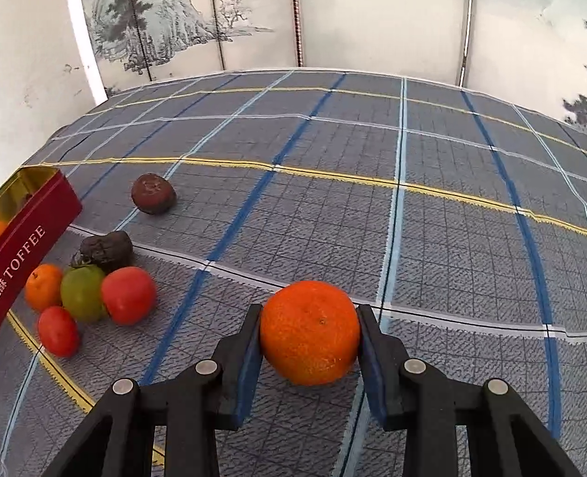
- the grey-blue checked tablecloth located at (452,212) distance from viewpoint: 184 mm.
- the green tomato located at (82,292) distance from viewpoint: 131 mm.
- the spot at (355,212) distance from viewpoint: 191 mm.
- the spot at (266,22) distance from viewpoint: 764 mm.
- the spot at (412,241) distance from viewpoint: 169 mm.
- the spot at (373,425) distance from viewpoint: 101 mm.
